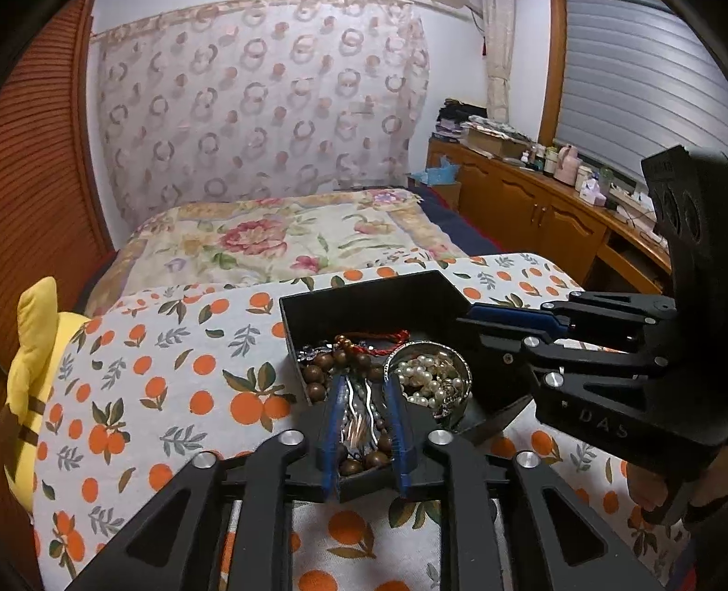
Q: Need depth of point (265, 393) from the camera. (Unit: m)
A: The range from the camera to point (265, 393) is 0.193 meters.
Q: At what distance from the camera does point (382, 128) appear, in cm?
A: Seen from the camera, point (382, 128) lies at a depth of 182.2 centimeters.
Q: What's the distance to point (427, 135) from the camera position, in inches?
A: Along the camera's viewing axis, point (427, 135) is 78.3 inches out.
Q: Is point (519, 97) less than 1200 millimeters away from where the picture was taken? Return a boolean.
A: false
